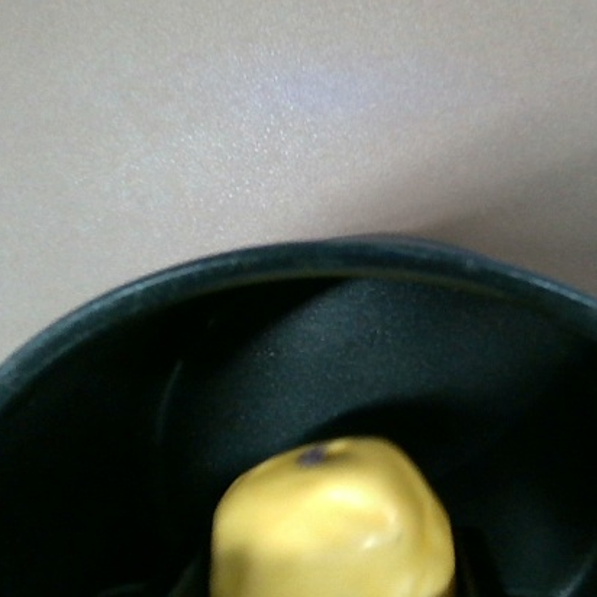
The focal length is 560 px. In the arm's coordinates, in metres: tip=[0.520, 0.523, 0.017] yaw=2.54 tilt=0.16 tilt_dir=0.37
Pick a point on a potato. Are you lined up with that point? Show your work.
Potato: at (331, 571)
Going straight down, the gripper lands at: (340, 552)
Offset right in the picture ≈ 0.004 m
Offset up in the picture ≈ 0.021 m, ignoring height (the point only appears below the landing spot because of the viewpoint)
Picture right, in the arm's axes = (cos(yaw), sin(yaw)) = (cos(2.54), sin(2.54)) = (-0.824, 0.566)
Picture up, in the arm's axes = (-sin(yaw), cos(yaw)) = (-0.566, -0.824)
Move = offset right · picture right + offset up · picture up = 0.004 · (-0.824, 0.566) + 0.021 · (-0.566, -0.824) = (-0.015, -0.015) m
New position = tip + move = (0.520, 0.523) + (-0.015, -0.015) = (0.505, 0.508) m
Length of the move = √((-0.015)² + (-0.015)²) = 0.021 m
Lined up (within 0.02 m)? 0.021 ≥ 0.02, so no
